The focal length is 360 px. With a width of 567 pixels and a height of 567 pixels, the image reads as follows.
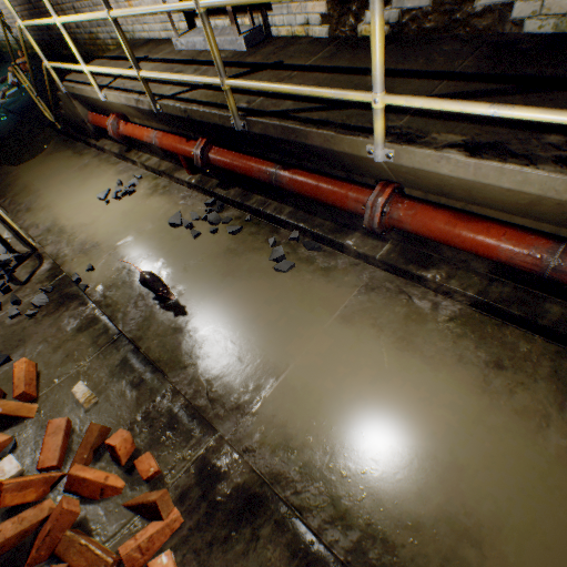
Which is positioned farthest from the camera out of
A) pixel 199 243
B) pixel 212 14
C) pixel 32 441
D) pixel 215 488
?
pixel 212 14

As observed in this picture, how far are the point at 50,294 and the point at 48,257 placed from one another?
0.67 m

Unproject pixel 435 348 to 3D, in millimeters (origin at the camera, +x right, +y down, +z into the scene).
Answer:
(938, 413, 2275)

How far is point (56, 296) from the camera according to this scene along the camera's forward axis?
10.6ft

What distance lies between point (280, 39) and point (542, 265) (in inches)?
129

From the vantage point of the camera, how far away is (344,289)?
2730 mm

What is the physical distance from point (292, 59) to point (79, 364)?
317cm

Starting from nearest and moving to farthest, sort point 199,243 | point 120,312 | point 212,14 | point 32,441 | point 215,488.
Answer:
point 215,488, point 32,441, point 120,312, point 199,243, point 212,14

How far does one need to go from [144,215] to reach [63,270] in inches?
41.9

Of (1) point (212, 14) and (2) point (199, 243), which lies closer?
(2) point (199, 243)

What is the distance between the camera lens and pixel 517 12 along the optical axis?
2455mm

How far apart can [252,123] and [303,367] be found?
1.84 m

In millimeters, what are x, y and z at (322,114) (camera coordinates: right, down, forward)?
(252, -1135, 2466)

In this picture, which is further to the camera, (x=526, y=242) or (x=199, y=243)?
(x=199, y=243)

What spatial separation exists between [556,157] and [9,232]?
4.97 metres

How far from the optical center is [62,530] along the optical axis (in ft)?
5.49

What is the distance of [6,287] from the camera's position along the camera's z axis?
11.0 feet

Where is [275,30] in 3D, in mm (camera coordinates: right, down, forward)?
(-95, -2585, 3736)

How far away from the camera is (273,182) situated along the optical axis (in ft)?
10.1

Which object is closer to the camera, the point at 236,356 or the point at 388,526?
the point at 388,526

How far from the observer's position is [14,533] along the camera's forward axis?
1615mm

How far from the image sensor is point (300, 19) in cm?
348

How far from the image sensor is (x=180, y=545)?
170cm
